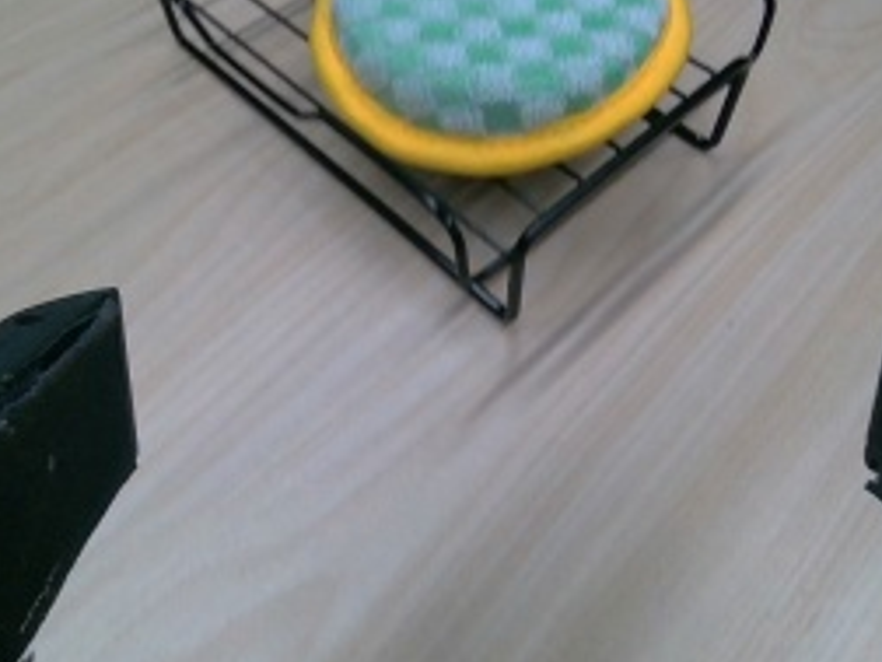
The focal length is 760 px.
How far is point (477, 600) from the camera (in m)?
0.193
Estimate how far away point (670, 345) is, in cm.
23.3
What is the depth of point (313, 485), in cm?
21.2
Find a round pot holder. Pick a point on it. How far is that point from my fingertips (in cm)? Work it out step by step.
Where the fingertips would meet: pixel (495, 327), depth ≈ 11.4 cm
Round pot holder: pixel (498, 12), depth ≈ 22.5 cm
Ahead = object depth - fingertip depth = 22.5 - 11.4 = 11.1 cm
Right of the fingertips ≈ 1.0 cm
Down from the fingertips ≈ -8.6 cm
Distance = sqrt(ahead^2 + right^2 + down^2) = sqrt(11.1^2 + 1.0^2 + (-8.6)^2) = 14.1 cm
